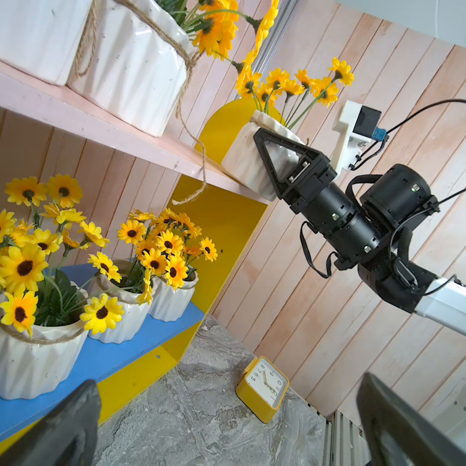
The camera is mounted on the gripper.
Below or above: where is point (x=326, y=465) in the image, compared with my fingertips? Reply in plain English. In the image, point (x=326, y=465) is below the fingertips.
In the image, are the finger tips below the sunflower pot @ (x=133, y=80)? Yes.
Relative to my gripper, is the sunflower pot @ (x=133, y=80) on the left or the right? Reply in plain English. In this image, the sunflower pot @ (x=133, y=80) sits on the gripper's left.
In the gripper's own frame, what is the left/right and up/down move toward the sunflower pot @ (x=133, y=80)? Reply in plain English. To line the gripper up with the sunflower pot @ (x=133, y=80) in its own frame, it should move 72 mm to the left and 99 mm up.
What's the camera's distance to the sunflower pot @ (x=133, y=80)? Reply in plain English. The sunflower pot @ (x=133, y=80) is at a depth of 196 mm.
